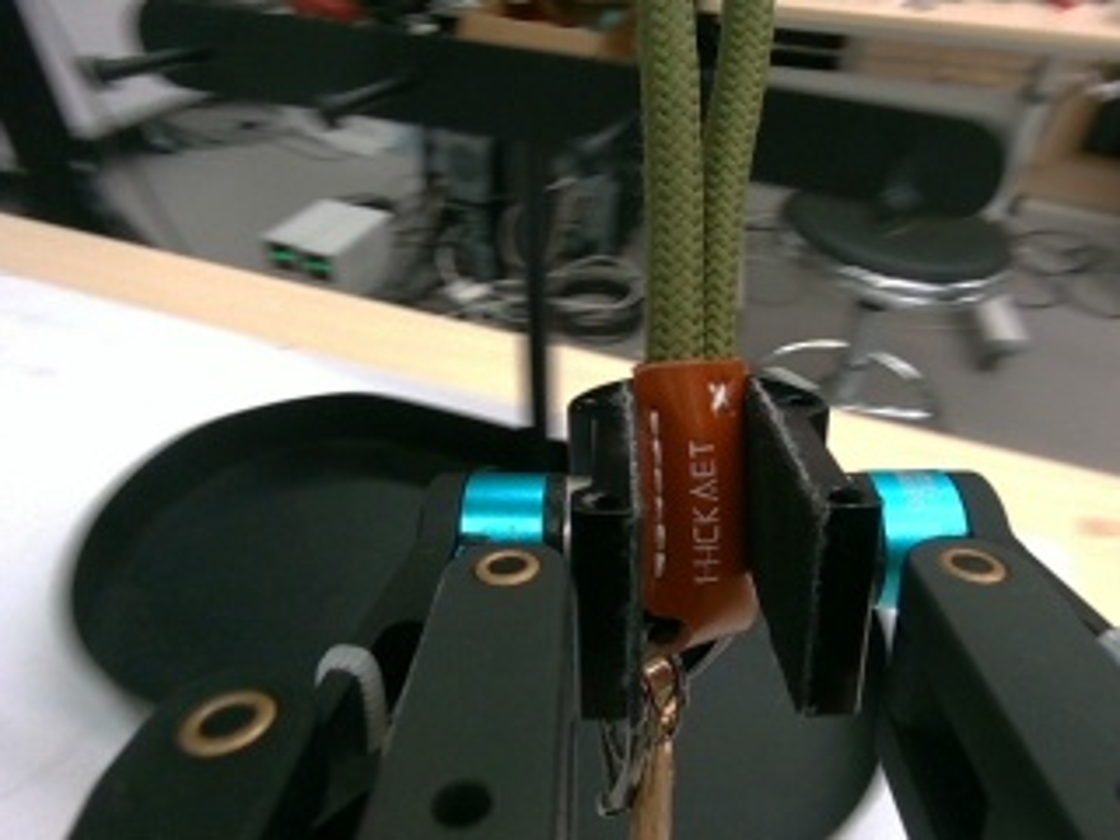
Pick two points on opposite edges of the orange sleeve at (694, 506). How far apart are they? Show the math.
Actual size ≈ 3.5 cm
Endpoints: (687, 360), (701, 643)
Size in pixels = √((701 − 687)² + (643 − 360)²) = 283 px
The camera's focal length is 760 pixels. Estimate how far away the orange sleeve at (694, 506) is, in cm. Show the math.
Depth = focal length × actual size / size in pixels = 760 × 3.5 / 283 = 9.4 cm
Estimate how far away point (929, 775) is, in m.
0.066
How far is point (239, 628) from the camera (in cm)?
28.2
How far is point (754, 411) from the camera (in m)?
0.092
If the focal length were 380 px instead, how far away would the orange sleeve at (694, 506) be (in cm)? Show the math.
Depth = focal length × actual size / size in pixels = 380 × 3.5 / 283 = 4.7 cm
